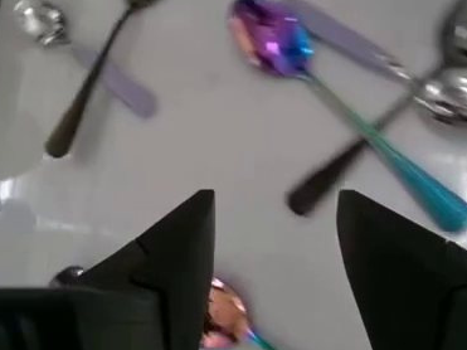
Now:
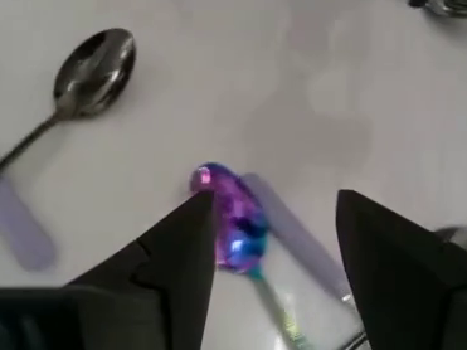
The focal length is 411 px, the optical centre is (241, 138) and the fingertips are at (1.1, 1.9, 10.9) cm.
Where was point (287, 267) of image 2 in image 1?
[336, 63]
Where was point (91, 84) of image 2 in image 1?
out of view
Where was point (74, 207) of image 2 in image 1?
[159, 68]
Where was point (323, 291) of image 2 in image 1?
[373, 75]
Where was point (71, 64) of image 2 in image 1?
out of view
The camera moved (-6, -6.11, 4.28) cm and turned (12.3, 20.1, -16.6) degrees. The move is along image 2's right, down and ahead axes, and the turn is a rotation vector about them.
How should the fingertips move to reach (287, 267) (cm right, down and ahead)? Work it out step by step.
In image 1: (336, 63)
Lens distortion: small
With the camera's turn undone = (336, 63) rotated by (-12.3, -20.1, 16.6) degrees = (195, 161)
Shift in y = 161 − 267 = -106 px
Pixels from centre = 161 − 138 = 23 px
Depth = (focal length × move down − pixels from centre × move ahead) ÷ shift = (411 × (-6.11) − 23 × 4.28) ÷ (-106) = (-2511.21 − 98.44) ÷ (-106) = -2609.65 ÷ (-106) = 24.6 cm
Right of the camera = (x − centre x) × depth ÷ focal length = (287 − 241) × 24.6 ÷ 411 = 2.8 cm
Down from the camera = (y − centre y) × depth ÷ focal length = (267 − 138) × 24.6 ÷ 411 = 7.7 cm
Offset = (right, down, depth) − fingertips = (2.8, 7.7, 24.6) − (1.1, 1.9, 10.9) = (1.7, 5.8, 13.7) cm
If I closed now, would that point be between the fingertips? no
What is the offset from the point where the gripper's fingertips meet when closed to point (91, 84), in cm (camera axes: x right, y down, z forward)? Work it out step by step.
In image 1: out of view, so can't triangulate
Depth by eye ≈ 25.8 cm
Right of the camera = (x − centre x) × depth ÷ focal length = (91 − 241) × 25.8 ÷ 411 = -9.4 cm
Down from the camera = (y − centre y) × depth ÷ focal length = (84 − 138) × 25.8 ÷ 411 = -3.4 cm
Offset = (right, down, depth) − fingertips = (-9.4, -3.4, 25.8) − (1.1, 1.9, 10.9) = (-10.5, -5.3, 14.9) cm
If I closed now, would that point be between the fingertips? no
